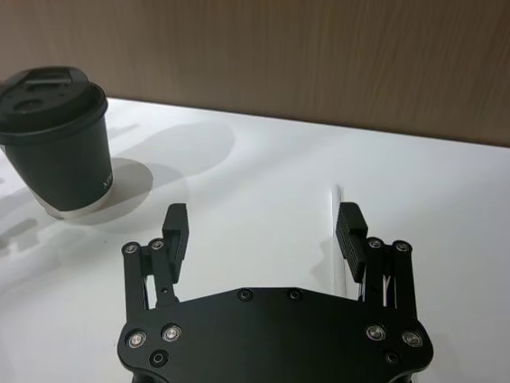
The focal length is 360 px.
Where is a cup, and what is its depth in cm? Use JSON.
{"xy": [50, 139], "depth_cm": 24.2}
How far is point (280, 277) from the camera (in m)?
0.259
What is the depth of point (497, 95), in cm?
34.3
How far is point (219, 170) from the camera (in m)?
0.354
